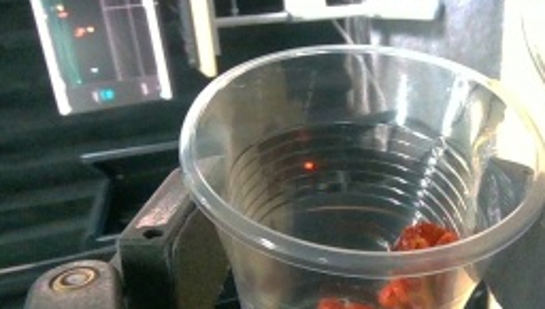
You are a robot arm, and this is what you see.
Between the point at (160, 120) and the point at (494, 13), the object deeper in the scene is the point at (160, 120).
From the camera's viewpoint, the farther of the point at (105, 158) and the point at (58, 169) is the point at (58, 169).
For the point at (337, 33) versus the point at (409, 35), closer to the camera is the point at (409, 35).
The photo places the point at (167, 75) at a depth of 1.61 m.
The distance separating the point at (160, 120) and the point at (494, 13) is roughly 1.25 m.
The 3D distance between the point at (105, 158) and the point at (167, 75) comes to 0.40 m.
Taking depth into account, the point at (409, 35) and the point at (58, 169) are 1.42 m apart.
